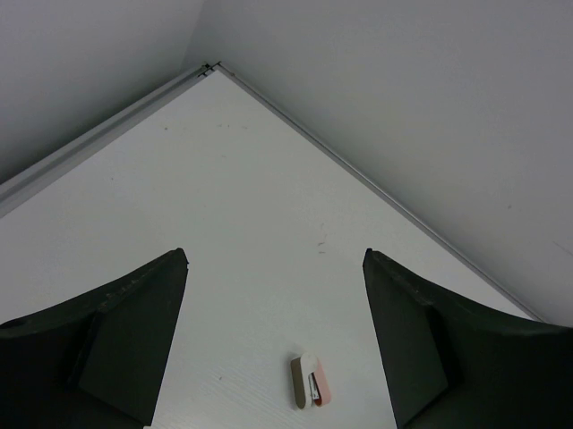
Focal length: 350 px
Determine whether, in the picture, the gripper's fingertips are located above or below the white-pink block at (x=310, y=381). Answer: above
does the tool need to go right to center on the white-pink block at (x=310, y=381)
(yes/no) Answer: yes
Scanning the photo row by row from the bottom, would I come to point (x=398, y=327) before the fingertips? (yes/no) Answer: yes
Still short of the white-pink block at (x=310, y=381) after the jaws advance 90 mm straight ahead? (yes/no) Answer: no
